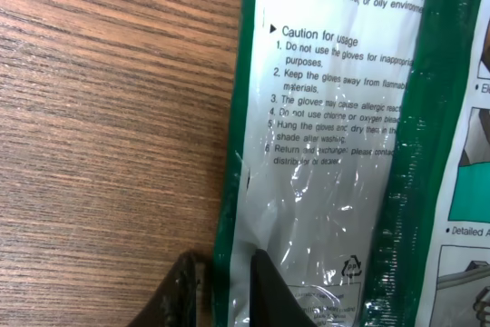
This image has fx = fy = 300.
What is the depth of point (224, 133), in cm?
9.4
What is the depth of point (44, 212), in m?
0.086
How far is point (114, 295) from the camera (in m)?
0.096
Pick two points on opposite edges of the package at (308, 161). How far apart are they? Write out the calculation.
Physical span ≈ 5.5 cm
Edges: (227, 152), (388, 171)
Span in pixels = √((388 - 227)² + (171 - 152)²) = 162 px
